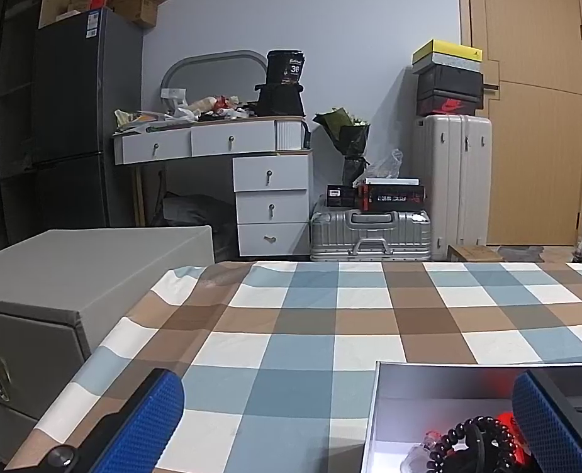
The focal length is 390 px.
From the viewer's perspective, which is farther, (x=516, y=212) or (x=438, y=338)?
(x=516, y=212)

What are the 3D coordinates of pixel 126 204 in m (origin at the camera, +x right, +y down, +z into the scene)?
(-0.890, -0.179, 1.958)

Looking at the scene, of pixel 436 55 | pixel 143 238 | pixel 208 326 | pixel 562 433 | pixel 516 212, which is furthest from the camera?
pixel 516 212

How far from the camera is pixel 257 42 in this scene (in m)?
1.99

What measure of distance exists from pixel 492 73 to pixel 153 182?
204.5 centimetres

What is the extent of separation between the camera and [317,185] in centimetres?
210.4

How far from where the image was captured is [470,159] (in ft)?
5.05

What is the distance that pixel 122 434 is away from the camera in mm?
74

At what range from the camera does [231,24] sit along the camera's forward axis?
198.0 cm

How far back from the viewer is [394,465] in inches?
7.69

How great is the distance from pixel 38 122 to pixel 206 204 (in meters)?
1.11

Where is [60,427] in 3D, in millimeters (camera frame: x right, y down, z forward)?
(-181, 137, 230)

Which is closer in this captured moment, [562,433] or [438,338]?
[562,433]

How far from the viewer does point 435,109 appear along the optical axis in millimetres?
1628

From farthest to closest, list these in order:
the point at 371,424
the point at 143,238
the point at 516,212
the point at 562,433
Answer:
the point at 516,212
the point at 143,238
the point at 371,424
the point at 562,433

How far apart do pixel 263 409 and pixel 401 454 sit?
0.10 meters

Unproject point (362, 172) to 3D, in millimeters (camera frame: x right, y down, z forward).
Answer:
(358, -329, 1946)

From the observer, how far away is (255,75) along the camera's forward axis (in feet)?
6.47

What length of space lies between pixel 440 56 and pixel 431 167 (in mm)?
538

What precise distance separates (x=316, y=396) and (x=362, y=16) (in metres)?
2.14

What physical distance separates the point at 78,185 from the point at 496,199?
232.8cm

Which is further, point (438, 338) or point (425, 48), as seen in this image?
point (425, 48)

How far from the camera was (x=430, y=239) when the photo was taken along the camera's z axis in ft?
4.76
